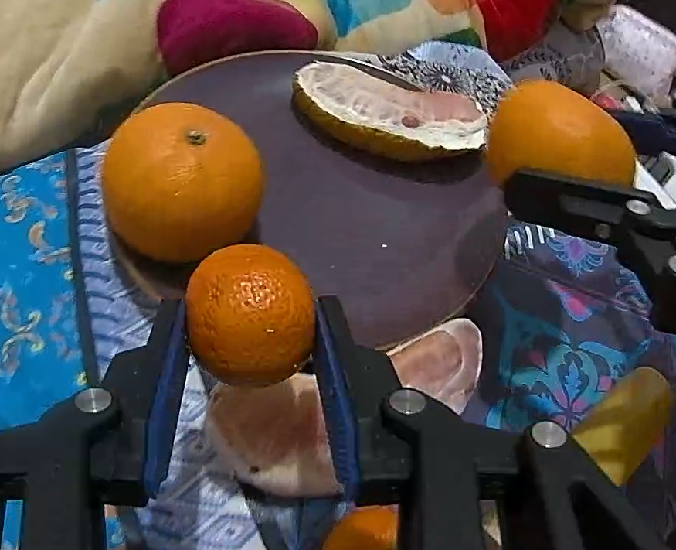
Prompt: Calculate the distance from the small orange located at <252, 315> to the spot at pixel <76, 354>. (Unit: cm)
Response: 10.9cm

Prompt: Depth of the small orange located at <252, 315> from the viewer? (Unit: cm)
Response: 10.7cm

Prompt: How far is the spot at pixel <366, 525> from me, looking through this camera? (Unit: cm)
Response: 13.9cm

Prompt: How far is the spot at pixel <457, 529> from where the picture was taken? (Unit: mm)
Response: 59mm

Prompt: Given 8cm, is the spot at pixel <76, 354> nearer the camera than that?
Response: Nope

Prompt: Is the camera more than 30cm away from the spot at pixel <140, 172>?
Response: Nope

